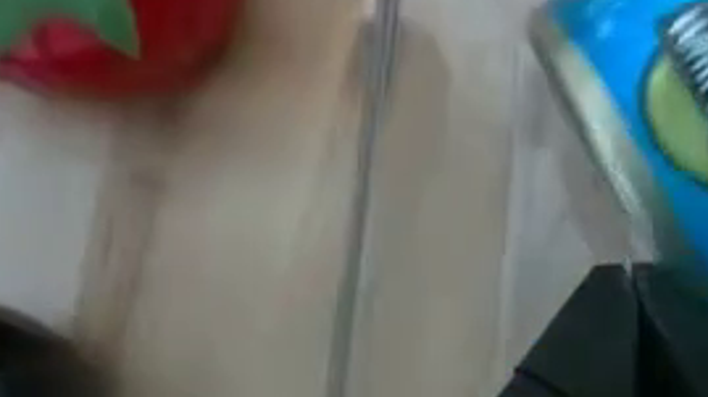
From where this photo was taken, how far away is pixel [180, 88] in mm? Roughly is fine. 217 millimeters
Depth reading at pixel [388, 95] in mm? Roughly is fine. 202 millimeters
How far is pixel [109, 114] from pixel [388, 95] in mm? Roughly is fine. 68 millimeters
